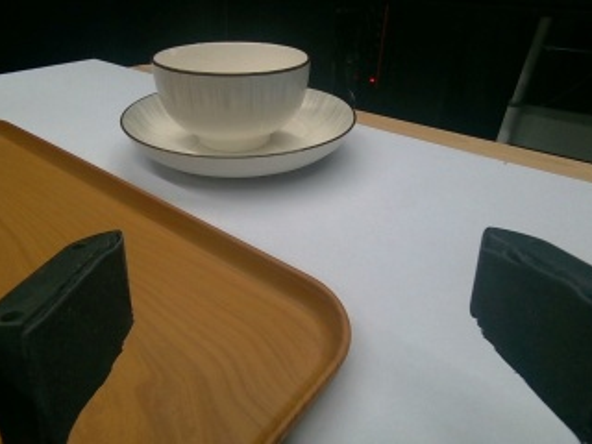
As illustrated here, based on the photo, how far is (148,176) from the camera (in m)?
0.281

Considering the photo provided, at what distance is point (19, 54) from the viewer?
2.349ft

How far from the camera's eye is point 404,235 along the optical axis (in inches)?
9.30

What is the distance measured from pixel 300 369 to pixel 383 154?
0.737 feet

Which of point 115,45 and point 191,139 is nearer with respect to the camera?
point 191,139

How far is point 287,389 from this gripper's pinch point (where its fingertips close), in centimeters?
6.2

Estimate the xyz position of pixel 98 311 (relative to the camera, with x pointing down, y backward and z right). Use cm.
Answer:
(1.6, -6.8, -3.5)

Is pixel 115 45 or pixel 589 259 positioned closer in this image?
pixel 589 259

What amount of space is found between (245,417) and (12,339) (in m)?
0.100

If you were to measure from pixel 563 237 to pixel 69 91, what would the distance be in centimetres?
49.0

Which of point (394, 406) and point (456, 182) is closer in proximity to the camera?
point (394, 406)

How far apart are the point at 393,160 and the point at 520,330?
26.0 centimetres

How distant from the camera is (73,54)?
0.798 metres

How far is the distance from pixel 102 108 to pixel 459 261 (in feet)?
1.204

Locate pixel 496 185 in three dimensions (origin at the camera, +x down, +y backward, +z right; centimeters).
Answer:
(-2.6, -29.7, 14.2)

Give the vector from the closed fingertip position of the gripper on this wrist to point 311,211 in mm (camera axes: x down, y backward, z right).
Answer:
(-13, -140, 9)

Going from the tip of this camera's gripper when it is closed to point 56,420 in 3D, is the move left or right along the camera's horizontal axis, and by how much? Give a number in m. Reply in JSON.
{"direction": "left", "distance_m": 0.035}

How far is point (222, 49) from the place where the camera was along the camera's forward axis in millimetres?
333

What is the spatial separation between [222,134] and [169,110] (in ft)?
0.144

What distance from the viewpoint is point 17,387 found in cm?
5.2

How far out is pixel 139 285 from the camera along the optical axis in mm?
183

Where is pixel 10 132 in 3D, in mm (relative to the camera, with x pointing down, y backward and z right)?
(-75, -316, -238)

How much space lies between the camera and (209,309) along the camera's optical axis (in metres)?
0.174

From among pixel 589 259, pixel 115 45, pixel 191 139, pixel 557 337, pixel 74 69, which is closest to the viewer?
pixel 557 337

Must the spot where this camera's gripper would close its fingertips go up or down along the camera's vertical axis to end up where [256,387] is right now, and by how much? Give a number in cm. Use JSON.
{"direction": "down", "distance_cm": 5.3}

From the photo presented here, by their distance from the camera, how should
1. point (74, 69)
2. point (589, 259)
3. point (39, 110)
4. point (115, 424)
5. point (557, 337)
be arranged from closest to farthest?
point (557, 337) < point (115, 424) < point (589, 259) < point (39, 110) < point (74, 69)

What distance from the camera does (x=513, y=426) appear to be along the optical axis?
5.59 inches
